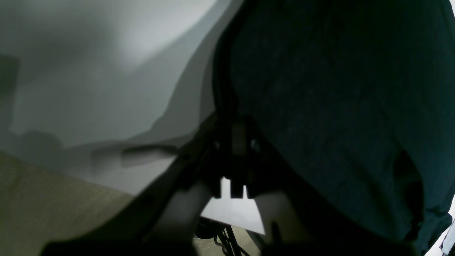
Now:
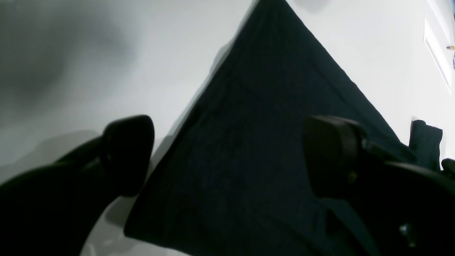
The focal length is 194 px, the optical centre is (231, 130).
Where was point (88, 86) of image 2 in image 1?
out of view
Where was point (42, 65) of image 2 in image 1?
out of view
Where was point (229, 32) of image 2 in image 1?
out of view
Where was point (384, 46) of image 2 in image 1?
out of view
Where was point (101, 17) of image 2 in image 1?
out of view
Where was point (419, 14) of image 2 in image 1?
out of view
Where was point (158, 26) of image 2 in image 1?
out of view
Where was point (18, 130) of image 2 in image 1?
out of view
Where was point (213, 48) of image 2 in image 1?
out of view
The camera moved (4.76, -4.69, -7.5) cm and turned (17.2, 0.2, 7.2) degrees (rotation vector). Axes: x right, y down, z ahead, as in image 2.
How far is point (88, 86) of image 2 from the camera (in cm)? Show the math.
Match in image 1: out of view, so can't triangulate
Estimated depth ≈ 16.4 cm
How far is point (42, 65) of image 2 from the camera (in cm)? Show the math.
Match in image 1: out of view, so can't triangulate
Estimated depth ≈ 14.9 cm
